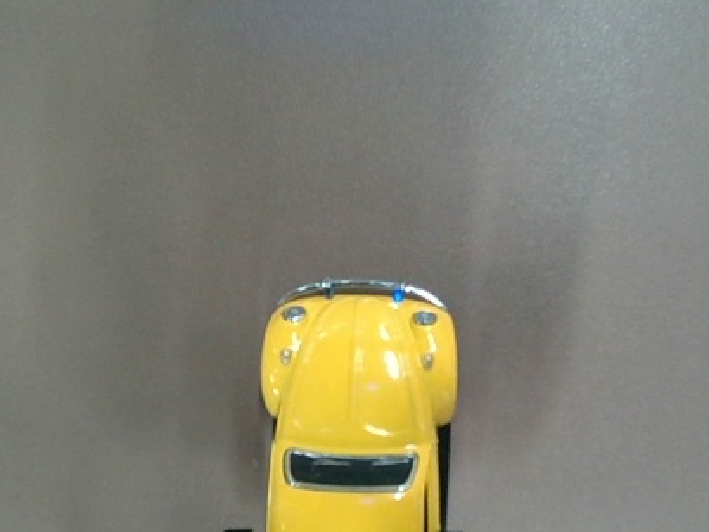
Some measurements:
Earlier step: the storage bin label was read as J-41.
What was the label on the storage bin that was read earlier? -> It was J-41.
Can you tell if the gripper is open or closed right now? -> I can't tell, because the gripper's fingers aren't clearly visible in this view.
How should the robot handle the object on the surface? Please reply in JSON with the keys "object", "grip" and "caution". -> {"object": "toy car", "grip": "hold it gently by both sides of the body", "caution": "it may roll if pushed, and the shiny paint could scratch"}
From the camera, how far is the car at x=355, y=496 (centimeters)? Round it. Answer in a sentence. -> It's 14 centimeters away.
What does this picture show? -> A shiny yellow toy car with a chrome bumper is seen from above on a plain grey-brown surface, partly cut off at the bottom edge.
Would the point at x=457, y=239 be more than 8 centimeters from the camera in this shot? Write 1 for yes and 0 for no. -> 1
